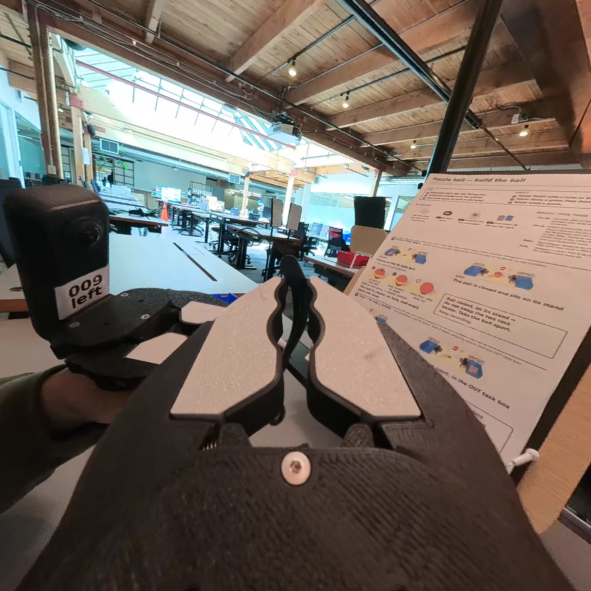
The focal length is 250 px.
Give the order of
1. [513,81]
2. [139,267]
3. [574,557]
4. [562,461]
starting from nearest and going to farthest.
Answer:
[562,461] → [574,557] → [139,267] → [513,81]

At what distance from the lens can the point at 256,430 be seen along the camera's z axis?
0.074 meters

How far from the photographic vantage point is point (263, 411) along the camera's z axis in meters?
0.072

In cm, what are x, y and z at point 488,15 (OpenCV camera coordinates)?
(45.9, -66.6, 59.0)

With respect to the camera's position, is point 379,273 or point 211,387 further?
point 379,273

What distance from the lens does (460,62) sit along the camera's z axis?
339.6 cm

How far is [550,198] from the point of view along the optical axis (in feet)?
1.134

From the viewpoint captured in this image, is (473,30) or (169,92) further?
(169,92)

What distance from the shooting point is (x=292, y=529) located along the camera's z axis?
0.042 meters

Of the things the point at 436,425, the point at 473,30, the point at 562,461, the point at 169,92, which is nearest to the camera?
the point at 436,425

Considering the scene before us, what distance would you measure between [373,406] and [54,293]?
0.632 ft

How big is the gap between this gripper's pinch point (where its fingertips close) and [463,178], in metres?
0.469

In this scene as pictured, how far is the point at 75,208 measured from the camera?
0.138 meters

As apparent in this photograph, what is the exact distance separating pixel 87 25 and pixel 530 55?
207.89 inches

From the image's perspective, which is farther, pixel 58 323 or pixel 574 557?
pixel 574 557

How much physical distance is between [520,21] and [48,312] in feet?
9.015

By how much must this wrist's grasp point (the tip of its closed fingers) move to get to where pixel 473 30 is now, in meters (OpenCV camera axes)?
(0.438, -0.645, 0.467)

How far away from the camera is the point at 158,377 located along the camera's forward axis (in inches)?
2.87

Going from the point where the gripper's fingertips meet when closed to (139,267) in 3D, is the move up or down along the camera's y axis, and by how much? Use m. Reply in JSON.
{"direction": "up", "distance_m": 0.108}

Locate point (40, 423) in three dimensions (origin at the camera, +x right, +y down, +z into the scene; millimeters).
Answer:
(-189, 95, 184)

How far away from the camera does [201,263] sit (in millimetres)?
1258

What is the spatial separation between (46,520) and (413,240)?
1.947 ft

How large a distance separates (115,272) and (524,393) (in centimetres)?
112.3

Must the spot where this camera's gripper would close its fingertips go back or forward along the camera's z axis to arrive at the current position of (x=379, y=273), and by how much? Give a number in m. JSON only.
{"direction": "forward", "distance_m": 0.295}

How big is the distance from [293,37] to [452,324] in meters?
4.888

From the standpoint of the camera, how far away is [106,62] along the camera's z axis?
4.393 metres

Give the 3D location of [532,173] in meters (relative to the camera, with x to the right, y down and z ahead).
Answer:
(0.363, -0.187, 0.379)
